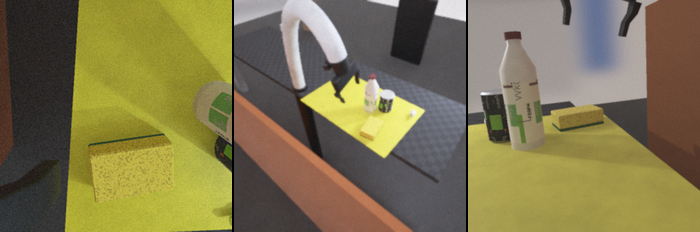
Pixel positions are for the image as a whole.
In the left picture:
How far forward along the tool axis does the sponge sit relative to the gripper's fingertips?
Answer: 18.4cm
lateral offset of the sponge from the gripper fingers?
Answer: left: 2.1cm
